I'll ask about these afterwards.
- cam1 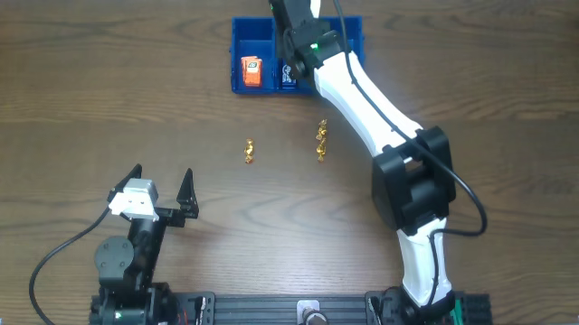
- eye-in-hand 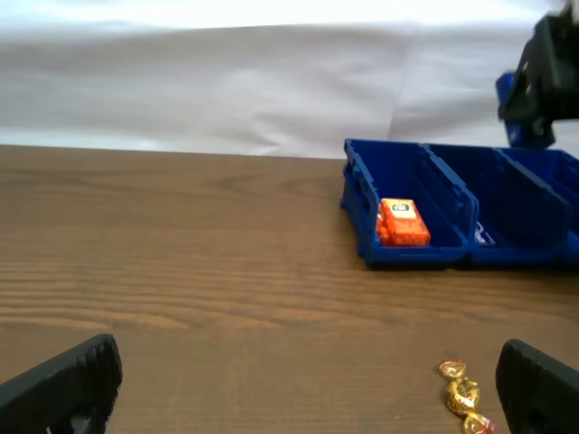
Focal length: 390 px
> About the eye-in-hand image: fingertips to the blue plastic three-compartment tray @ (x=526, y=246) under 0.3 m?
No
